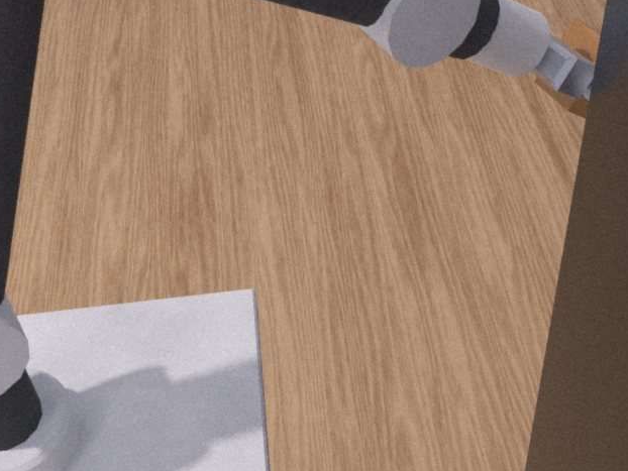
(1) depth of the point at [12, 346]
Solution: Estimated at 64 cm.
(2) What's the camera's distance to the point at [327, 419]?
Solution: 181 cm from the camera.
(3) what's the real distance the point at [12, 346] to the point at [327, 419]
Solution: Somewhere around 122 cm.
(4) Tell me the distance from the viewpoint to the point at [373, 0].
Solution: Estimated at 66 cm.
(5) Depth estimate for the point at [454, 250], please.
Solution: Around 208 cm.
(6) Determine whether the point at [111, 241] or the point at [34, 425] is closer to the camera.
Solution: The point at [34, 425], I think.
